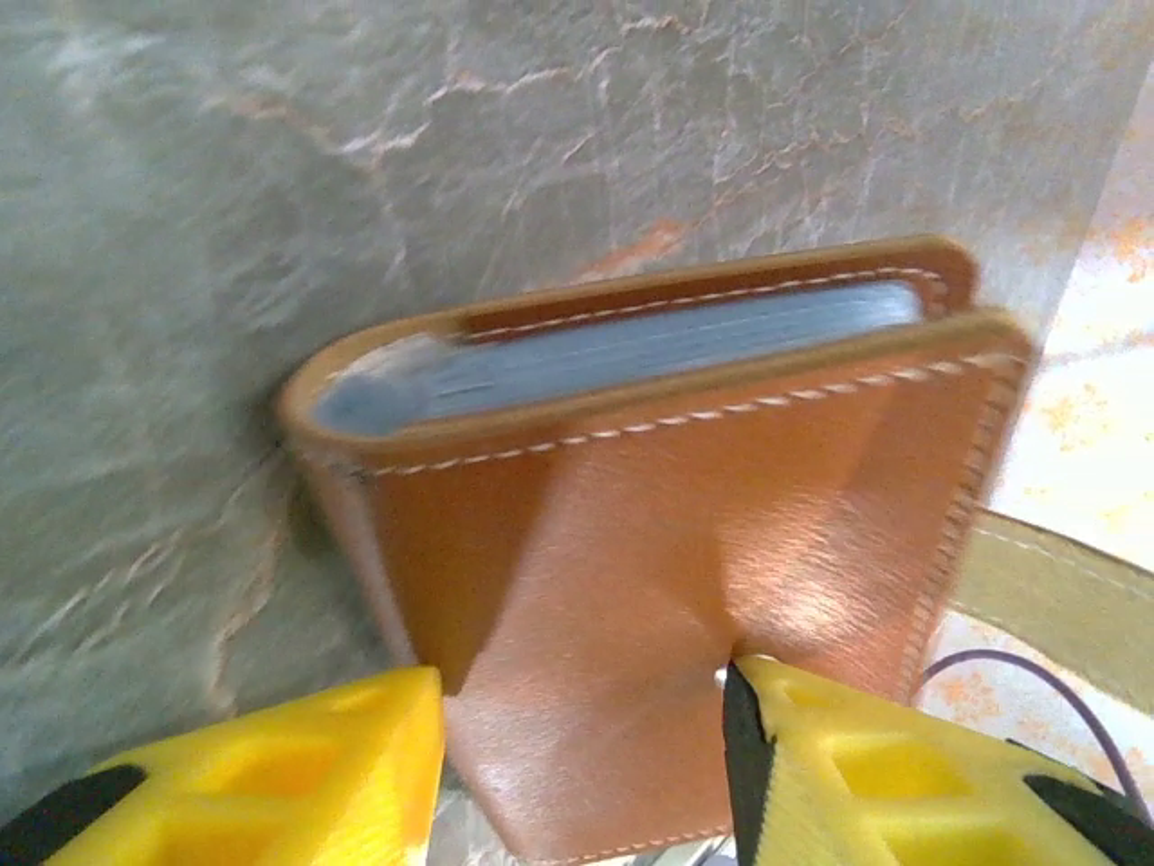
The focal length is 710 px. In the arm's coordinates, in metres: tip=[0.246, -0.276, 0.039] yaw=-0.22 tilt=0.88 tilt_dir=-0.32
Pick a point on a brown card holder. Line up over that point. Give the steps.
Brown card holder: at (574, 551)
Spot straight below the gripper: (577, 697)
Offset right in the image ≈ -0.002 m
Offset up in the image ≈ 0.027 m
Image right, in the arm's axes = (cos(yaw), sin(yaw)) = (cos(-0.22), sin(-0.22)) = (0.976, -0.218)
Image up, in the arm's axes = (-sin(yaw), cos(yaw)) = (0.218, 0.976)
Move = offset right · image right + offset up · image up = -0.002 · (0.976, -0.218) + 0.027 · (0.218, 0.976) = (0.004, 0.027) m
Goal = tip + move = (0.246, -0.276) + (0.004, 0.027) = (0.250, -0.249) m
Length of the move = √(0.004² + 0.027²) = 0.027 m
Lined up to begin with (within 0.02 m)? 0.027 ≥ 0.02, so no
